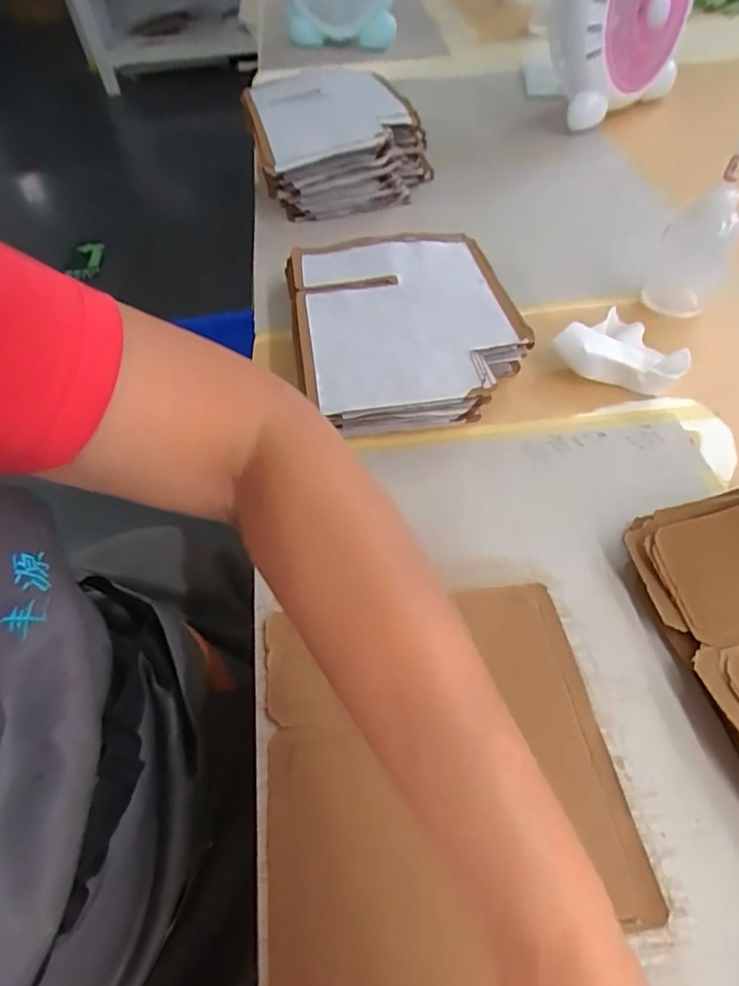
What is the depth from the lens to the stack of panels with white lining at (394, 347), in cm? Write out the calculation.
Edge pixels: (293, 334), (534, 334)
True size parallel to the image plane: about 22.9 cm
Size in pixels = 534 - 293 = 241 px
Focal length: about 560 px
Distance = focal length * true size / size in pixels = 560 * 22.9 / 241 = 53.2 cm
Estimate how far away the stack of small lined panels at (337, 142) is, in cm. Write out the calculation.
Edge pixels: (257, 160), (419, 118)
True size parallel to the image plane: about 22.3 cm
Size in pixels = sqrt((419 - 257)^2 + (160 - 118)^2) = 167 px
Distance = focal length * true size / size in pixels = 560 * 22.3 / 167 = 74.8 cm
